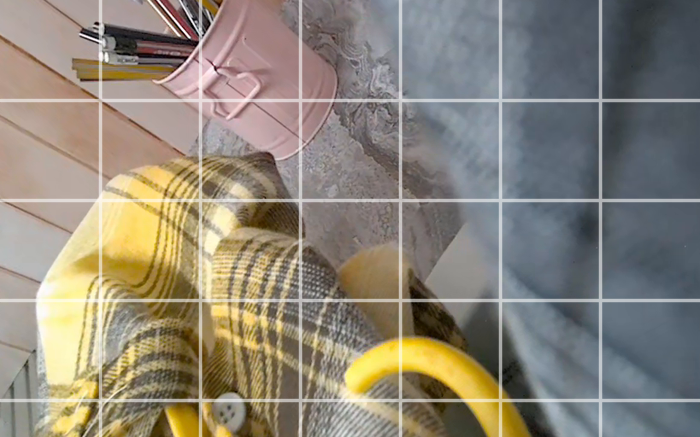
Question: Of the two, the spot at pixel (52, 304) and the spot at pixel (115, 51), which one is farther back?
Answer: The spot at pixel (115, 51).

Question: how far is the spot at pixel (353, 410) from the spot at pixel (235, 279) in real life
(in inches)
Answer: 2.5 inches.

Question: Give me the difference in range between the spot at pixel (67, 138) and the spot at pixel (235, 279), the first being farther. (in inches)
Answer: 16.8 inches.

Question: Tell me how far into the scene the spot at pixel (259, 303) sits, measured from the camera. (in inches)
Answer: 6.9 inches.

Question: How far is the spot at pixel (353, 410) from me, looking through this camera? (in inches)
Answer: 5.7 inches.

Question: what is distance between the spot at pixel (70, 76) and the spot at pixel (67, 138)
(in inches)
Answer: 2.4 inches.

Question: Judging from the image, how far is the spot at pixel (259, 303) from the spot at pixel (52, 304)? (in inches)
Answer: 5.8 inches.

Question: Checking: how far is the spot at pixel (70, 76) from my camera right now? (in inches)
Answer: 23.4 inches.

